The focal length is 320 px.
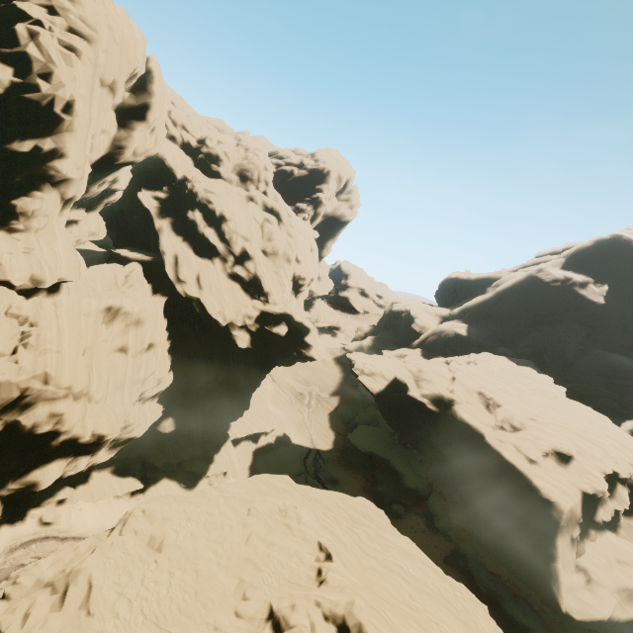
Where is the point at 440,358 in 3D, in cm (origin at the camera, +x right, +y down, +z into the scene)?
(2398, 812, 6116)

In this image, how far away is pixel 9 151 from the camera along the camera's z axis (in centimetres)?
1941

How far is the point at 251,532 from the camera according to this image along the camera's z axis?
19.4 metres

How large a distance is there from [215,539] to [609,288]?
255 feet

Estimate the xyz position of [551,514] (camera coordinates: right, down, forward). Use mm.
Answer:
(22474, 18973, 30281)

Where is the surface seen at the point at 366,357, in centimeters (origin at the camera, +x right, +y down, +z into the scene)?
(828, 680, 5247)

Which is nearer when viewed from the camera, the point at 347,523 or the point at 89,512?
the point at 347,523

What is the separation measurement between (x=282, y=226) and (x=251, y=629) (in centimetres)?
4367

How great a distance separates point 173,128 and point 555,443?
6571 cm

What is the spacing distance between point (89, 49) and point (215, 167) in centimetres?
2747

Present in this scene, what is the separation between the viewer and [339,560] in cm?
1717

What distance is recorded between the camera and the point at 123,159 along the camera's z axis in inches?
1087

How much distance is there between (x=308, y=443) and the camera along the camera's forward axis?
181 ft

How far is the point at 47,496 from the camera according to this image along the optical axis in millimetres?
26188

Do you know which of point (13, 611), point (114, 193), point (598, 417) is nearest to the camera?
point (13, 611)

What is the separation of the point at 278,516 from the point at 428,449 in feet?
98.2

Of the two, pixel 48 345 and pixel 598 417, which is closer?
pixel 48 345

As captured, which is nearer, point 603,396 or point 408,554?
point 408,554

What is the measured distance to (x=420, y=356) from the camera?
6481 cm

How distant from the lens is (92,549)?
18.0 metres

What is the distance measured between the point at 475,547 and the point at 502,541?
4.16m

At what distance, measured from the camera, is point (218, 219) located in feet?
139

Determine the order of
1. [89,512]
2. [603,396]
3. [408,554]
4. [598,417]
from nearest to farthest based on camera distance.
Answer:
1. [408,554]
2. [89,512]
3. [598,417]
4. [603,396]
